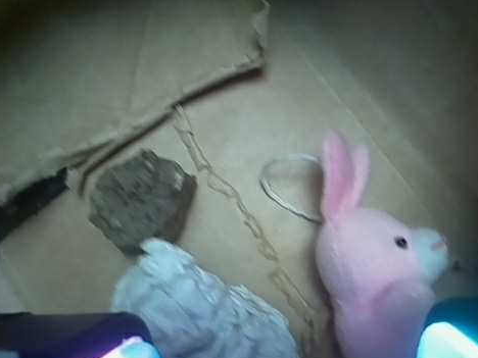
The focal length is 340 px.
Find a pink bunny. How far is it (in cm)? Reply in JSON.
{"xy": [378, 265], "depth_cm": 10.0}
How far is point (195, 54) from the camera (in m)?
0.14
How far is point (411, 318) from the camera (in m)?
0.09
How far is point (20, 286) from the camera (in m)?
0.13
